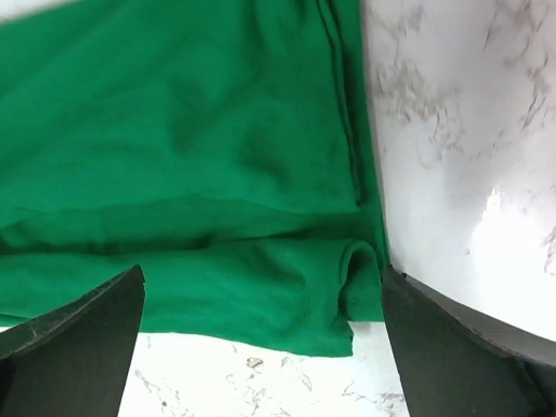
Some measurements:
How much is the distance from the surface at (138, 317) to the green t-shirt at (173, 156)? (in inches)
3.4 in.
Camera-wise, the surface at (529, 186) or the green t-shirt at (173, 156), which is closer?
The surface at (529, 186).
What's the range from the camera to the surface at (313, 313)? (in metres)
0.194 m.
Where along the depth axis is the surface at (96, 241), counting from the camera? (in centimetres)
25.5 cm.
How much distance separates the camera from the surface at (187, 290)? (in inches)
8.8 in.
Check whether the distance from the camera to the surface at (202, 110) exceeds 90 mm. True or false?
True.
